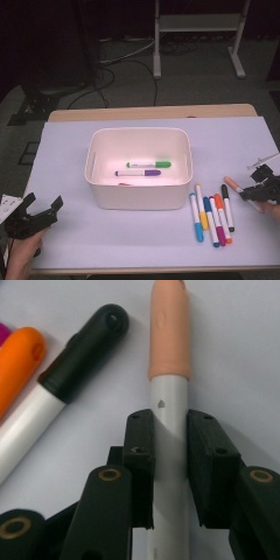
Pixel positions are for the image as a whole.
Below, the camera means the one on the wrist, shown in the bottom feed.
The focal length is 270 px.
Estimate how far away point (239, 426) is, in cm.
11.5
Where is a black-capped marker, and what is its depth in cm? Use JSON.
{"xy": [84, 353], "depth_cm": 11.1}
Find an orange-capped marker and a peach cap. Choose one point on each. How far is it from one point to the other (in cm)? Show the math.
Orange-capped marker: pixel (1, 377), depth: about 11.3 cm
Peach cap: pixel (169, 325), depth: about 9.2 cm
Difference in the image plane: about 7.0 cm
Depth difference = 11.3 - 9.2 = 2.1 cm
Distance = sqrt(difference in the image plane^2 + depth difference^2) = sqrt(7.0^2 + 2.1^2) = 7.3 cm
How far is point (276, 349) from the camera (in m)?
0.119
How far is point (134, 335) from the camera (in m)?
0.125
